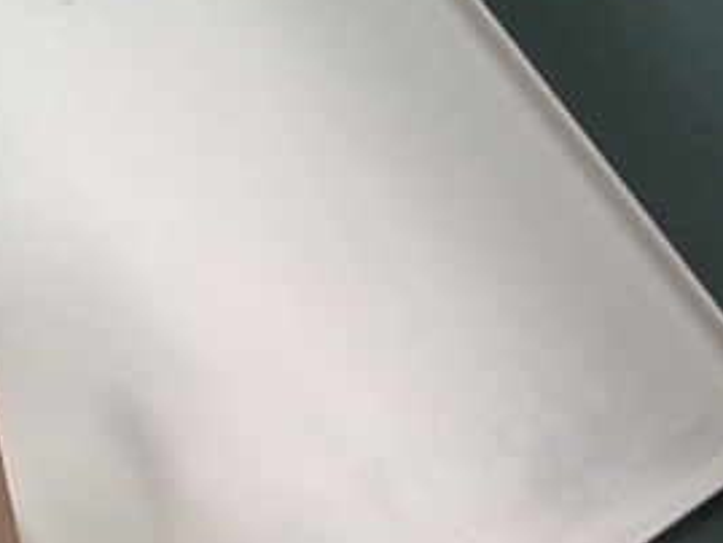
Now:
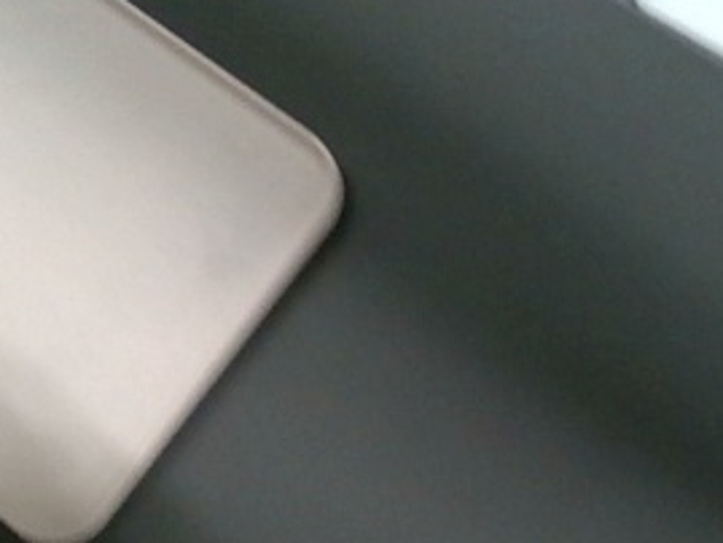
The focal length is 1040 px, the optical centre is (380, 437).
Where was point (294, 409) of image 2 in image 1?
out of view
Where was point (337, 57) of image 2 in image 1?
out of view
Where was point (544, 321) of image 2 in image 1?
out of view
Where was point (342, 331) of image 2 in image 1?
out of view
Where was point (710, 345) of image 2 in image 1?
out of view
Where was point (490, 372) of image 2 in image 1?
out of view
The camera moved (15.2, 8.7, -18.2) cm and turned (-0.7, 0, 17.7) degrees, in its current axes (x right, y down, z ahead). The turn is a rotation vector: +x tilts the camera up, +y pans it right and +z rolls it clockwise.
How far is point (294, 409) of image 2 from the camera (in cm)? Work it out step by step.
Match in image 1: out of view, so can't triangulate
Depth ~ 55.7 cm
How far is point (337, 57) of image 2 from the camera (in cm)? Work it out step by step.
Match in image 1: out of view, so can't triangulate
Depth ~ 56.1 cm
